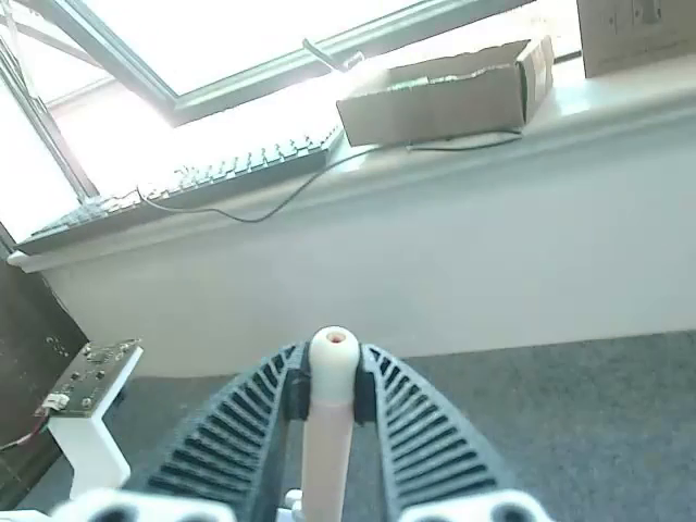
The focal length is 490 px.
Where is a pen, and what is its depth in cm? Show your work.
Position in the image: (328, 404)
Opposite edges: (306, 422), (352, 426)
Span in pixels = sqrt((352 - 306)^2 + (426 - 422)^2) = 46 px
Real span: about 1.2 cm
Depth = focal length * real span / span in pixels = 490 * 1.2 / 46 = 12.8 cm
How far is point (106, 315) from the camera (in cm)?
73.8
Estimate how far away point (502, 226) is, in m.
0.50
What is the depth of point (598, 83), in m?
0.43
